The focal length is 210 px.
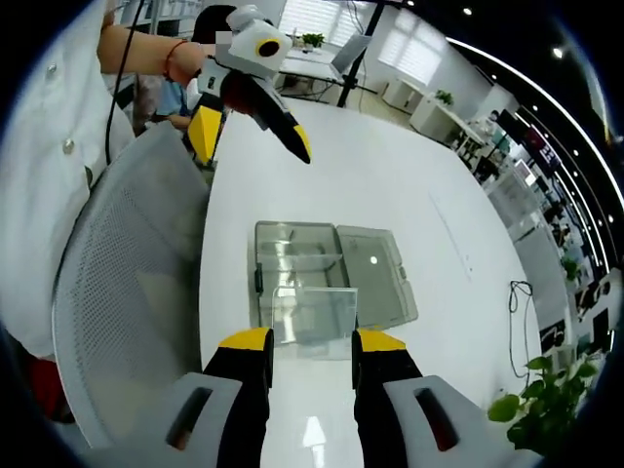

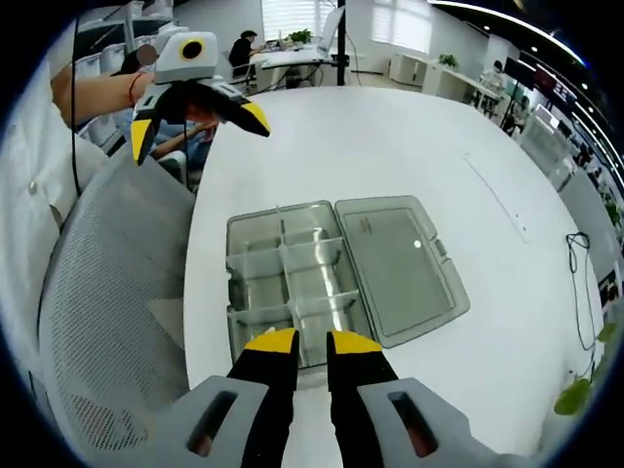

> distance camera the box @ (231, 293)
Its depth is about 173 mm.
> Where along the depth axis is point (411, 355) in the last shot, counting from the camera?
Its depth is about 170 mm.
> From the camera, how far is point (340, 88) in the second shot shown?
I'd estimate 594 mm.
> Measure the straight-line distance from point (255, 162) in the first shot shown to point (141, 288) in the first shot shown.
Estimated: 323 mm.
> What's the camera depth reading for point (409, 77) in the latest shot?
Roughly 3016 mm.
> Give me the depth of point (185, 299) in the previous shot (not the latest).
About 253 mm from the camera.
